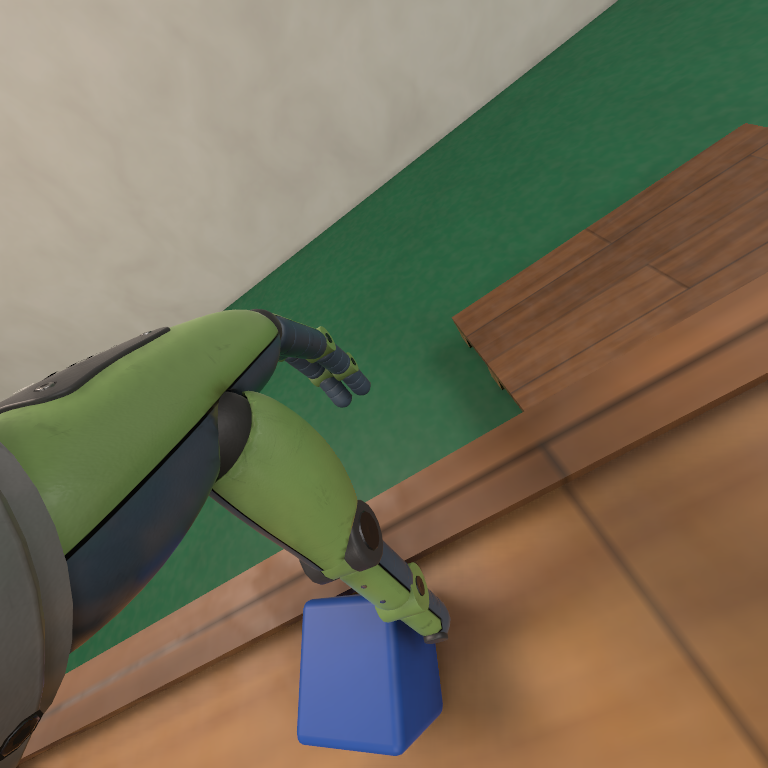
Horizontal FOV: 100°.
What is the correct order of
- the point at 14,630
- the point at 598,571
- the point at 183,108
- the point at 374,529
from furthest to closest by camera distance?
the point at 183,108 > the point at 598,571 > the point at 374,529 > the point at 14,630

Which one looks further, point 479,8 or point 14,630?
point 479,8

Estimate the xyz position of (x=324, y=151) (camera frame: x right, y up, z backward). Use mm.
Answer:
(-379, 1481, -2036)

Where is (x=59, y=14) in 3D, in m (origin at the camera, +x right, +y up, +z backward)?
(-1.395, 1.588, -1.374)

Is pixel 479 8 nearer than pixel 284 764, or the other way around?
pixel 284 764

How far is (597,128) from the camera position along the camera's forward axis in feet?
5.102

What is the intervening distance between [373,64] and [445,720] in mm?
2585

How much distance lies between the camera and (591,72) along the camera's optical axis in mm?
1773

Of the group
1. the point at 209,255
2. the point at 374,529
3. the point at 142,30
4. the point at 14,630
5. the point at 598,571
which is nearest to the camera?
the point at 14,630

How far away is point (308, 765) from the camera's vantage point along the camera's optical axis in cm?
16.7

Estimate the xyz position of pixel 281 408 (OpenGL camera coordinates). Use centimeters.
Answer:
(-2.7, -0.6, -8.4)

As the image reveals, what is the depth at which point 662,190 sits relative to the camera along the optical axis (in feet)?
3.483

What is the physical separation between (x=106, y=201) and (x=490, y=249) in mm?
2194

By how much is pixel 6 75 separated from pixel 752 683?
2715mm

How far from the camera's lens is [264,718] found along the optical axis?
187 millimetres

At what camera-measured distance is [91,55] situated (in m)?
1.477

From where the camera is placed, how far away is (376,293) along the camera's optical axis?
69.63 inches

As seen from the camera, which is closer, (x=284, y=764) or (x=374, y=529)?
(x=374, y=529)

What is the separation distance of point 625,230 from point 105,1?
92.11 inches

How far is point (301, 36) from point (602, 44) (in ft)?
5.590

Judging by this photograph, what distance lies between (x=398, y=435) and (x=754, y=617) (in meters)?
1.178

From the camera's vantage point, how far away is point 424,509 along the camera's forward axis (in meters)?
0.184

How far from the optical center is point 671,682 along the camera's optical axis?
4.90 inches
